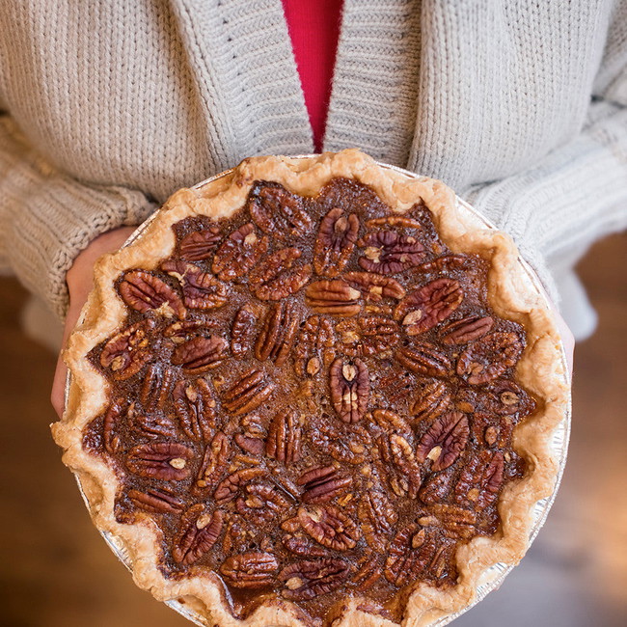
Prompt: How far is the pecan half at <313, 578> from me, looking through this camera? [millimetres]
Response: I'd say 475 mm.

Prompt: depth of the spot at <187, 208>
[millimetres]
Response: Approximately 467 mm.

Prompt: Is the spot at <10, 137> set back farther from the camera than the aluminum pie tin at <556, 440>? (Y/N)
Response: Y

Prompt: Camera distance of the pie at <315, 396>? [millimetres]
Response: The depth is 476 mm.

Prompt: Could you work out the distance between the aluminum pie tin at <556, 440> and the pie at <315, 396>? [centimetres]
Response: approx 11.7 cm

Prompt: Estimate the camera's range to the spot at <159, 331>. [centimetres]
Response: Around 47.3 cm.

